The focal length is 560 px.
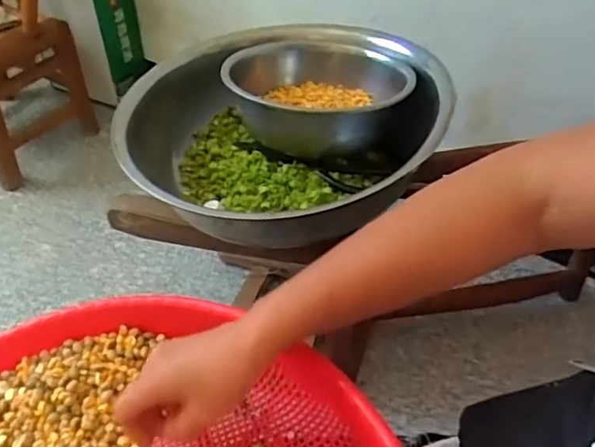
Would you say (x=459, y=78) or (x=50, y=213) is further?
(x=50, y=213)

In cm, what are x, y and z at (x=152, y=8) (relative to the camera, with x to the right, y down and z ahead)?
(-34.7, -51.0, 128.9)

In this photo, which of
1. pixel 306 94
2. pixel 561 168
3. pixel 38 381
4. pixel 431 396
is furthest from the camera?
pixel 431 396

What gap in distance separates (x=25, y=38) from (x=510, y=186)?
107.7cm

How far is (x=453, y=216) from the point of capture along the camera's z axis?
0.36 metres

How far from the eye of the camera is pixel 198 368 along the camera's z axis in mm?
379

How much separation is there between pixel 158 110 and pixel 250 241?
291mm

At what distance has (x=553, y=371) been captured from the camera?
0.95 m

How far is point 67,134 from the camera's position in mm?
1358

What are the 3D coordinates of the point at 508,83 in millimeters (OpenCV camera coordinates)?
(339, -228, 924)

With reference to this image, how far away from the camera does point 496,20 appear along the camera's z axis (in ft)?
2.62

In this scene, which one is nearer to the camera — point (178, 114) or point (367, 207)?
point (367, 207)

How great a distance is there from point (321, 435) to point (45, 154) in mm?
1153

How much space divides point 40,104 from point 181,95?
0.89m

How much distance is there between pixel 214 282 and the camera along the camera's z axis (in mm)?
1073

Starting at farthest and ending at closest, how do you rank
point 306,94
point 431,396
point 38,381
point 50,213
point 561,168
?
point 50,213
point 431,396
point 306,94
point 38,381
point 561,168

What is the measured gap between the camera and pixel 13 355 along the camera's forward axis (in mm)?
486

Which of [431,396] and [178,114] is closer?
[178,114]

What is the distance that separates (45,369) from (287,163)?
34.2 centimetres

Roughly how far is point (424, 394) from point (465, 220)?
24.70 inches

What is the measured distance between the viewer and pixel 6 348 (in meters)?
0.48

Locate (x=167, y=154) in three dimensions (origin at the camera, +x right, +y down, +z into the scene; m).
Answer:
(-0.190, -0.101, 0.796)

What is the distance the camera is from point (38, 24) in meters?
1.15
